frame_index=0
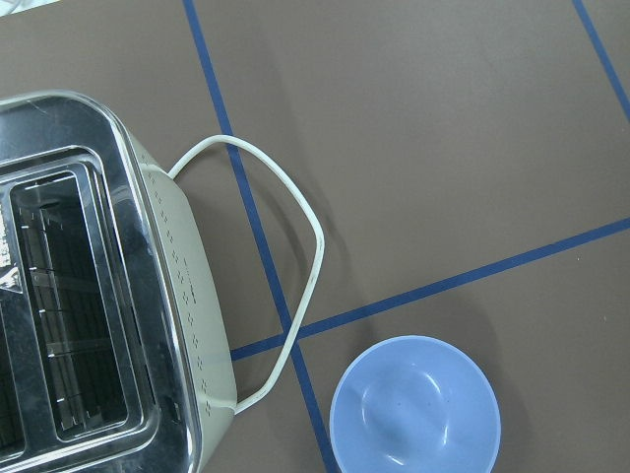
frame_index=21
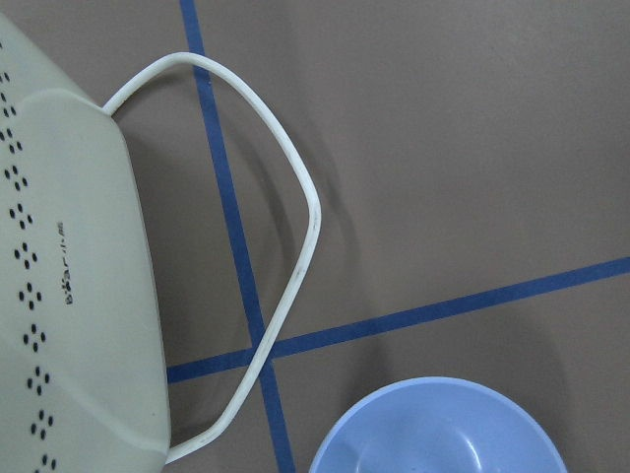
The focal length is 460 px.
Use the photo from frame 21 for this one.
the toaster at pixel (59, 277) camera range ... 17 centimetres
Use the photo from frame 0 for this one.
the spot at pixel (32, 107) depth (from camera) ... 27 centimetres
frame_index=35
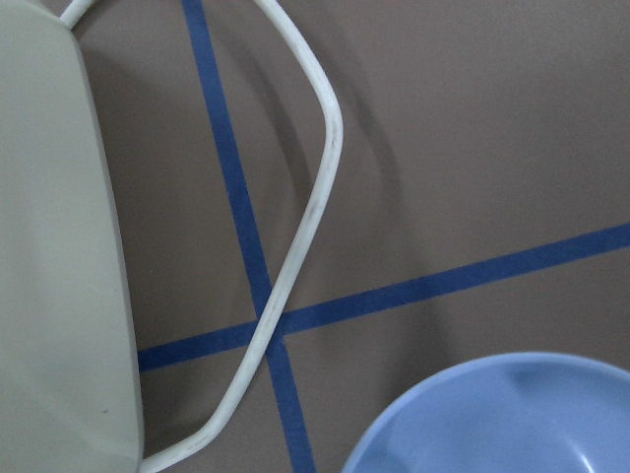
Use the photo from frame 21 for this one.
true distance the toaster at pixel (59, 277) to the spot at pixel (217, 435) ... 15 centimetres
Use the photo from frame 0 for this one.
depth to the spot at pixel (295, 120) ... 46 centimetres
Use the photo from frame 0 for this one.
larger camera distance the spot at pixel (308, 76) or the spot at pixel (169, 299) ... the spot at pixel (308, 76)
